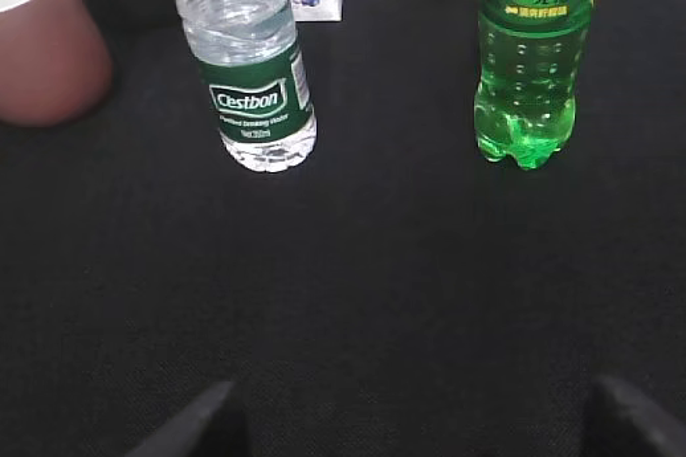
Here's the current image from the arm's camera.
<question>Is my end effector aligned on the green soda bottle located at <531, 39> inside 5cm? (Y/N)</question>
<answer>N.</answer>
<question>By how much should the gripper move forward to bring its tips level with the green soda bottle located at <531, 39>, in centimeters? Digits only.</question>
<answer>24.5</answer>
